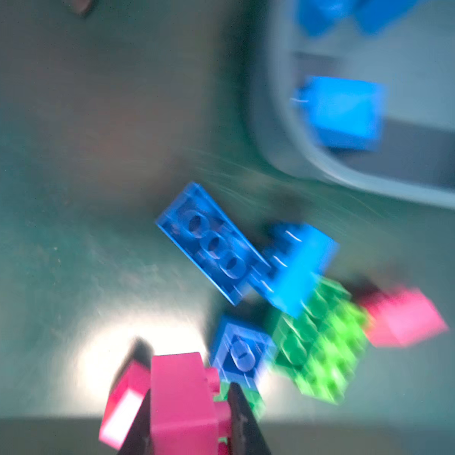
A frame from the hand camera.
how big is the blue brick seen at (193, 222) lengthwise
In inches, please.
2.6 in.
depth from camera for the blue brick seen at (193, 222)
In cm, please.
15.3 cm.
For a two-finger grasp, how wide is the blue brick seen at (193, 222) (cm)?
3.2 cm.
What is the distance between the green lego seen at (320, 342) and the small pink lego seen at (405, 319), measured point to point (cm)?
5.7 cm.
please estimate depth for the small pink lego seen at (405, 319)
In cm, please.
16.8 cm.
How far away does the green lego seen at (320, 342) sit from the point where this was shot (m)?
0.174 m.
